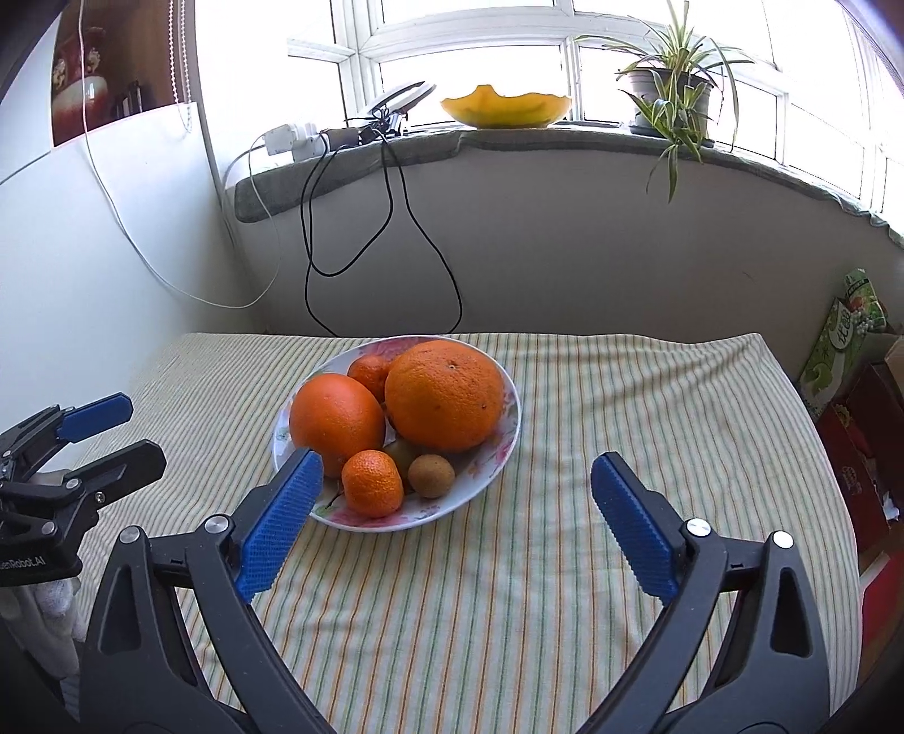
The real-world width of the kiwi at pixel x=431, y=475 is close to 1.0 inches.
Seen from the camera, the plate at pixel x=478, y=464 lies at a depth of 8.1 inches.
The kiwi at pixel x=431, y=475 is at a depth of 7.2 inches.
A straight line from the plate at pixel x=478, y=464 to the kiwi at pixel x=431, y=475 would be 1.4 inches long.
